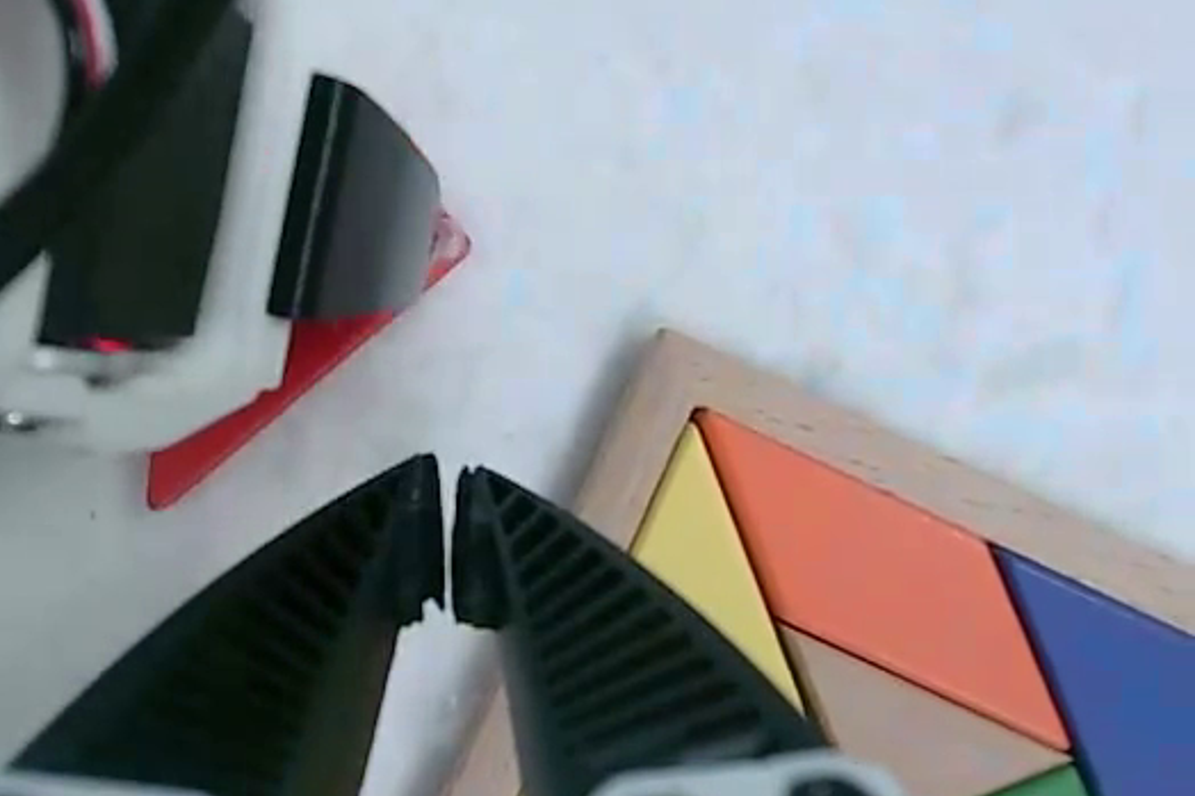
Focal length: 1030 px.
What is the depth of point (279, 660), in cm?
9.5
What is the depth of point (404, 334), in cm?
18.1
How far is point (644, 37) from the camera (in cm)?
18.7
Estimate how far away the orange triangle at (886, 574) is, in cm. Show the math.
True size ≈ 2.6 cm
Edges: (850, 654), (917, 509)
Size in the image = √((917 - 850)² + (654 - 509)²) = 160 px
Depth = focal length × true size / size in the image = 1030 × 2.6 / 160 = 16.7 cm
